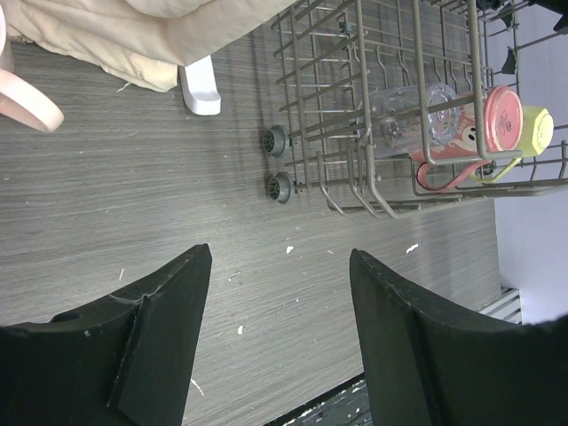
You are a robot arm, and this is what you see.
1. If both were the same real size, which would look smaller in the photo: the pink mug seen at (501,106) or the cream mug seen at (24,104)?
the pink mug
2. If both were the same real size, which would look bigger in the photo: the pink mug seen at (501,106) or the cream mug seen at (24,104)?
the cream mug
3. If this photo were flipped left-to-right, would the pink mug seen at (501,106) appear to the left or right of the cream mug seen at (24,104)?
left
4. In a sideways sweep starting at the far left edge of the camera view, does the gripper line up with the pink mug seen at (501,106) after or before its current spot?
after
